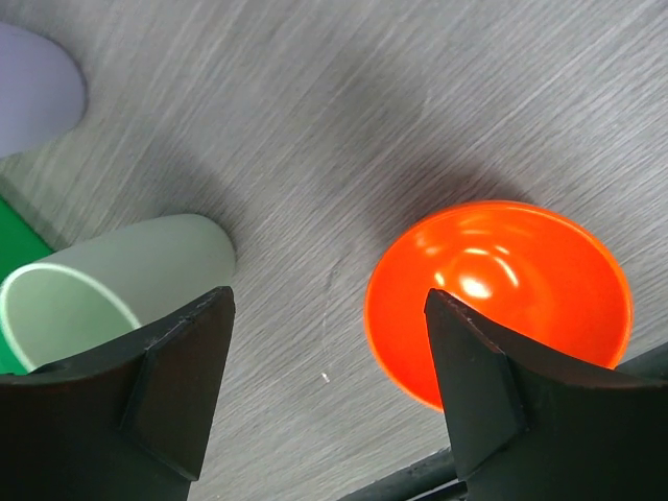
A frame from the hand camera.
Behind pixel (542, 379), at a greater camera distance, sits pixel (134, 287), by 10.1 cm.
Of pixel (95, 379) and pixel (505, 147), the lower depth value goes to pixel (95, 379).
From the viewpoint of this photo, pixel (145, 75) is 23.5 cm away.
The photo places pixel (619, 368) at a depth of 23.6 cm.
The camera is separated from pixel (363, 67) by 20.6 cm.
